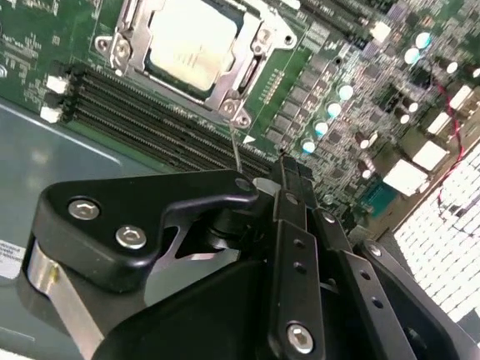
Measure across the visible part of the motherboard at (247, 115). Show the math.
Actual size ≈ 26.0 cm
Edge pixels: (40, 115), (474, 115)
Size in pixels = 474 - 40 = 434 px
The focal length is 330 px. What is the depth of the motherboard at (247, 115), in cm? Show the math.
Distance from the camera = focal length × actual size / size in pixels = 330 × 26.0 / 434 = 19.8 cm
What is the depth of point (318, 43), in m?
0.192
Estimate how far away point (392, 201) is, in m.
0.228
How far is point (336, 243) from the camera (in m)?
0.107
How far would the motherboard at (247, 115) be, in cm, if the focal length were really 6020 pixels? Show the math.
Distance from the camera = focal length × actual size / size in pixels = 6020 × 26.0 / 434 = 360.6 cm
